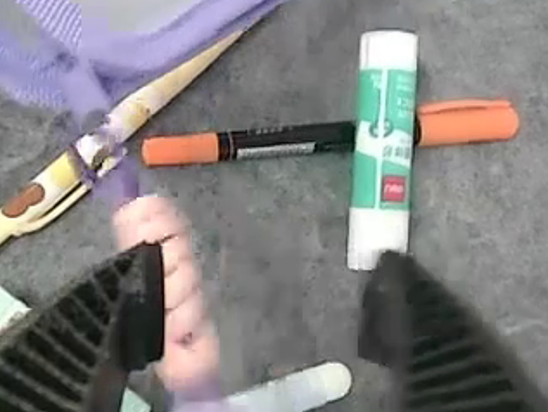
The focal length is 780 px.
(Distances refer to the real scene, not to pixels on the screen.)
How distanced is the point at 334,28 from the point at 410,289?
20.6 centimetres

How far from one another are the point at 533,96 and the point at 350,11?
82mm

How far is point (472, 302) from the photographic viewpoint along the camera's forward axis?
0.290m

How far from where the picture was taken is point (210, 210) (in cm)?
27.7

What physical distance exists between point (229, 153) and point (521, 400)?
0.184 metres

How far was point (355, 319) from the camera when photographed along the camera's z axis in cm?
27.9

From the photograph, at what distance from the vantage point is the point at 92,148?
0.262 metres

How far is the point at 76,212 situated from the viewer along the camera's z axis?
26.6 cm

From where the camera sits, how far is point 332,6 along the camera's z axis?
0.312m

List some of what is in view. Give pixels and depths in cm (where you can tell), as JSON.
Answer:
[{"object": "pink zipper charm", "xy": [187, 293]}, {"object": "orange marker", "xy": [272, 142], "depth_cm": 27.6}]

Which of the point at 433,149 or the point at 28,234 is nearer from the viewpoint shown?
the point at 28,234

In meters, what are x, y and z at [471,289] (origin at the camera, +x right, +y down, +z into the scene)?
(0.072, 0.030, 0.291)

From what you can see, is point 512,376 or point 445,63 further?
point 445,63

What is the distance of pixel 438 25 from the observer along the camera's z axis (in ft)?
1.051

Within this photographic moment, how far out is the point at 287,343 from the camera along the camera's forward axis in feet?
0.889

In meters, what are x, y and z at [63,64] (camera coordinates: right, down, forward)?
(-0.051, -0.034, 0.183)

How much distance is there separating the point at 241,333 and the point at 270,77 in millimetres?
97

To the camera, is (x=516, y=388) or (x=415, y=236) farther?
(x=415, y=236)
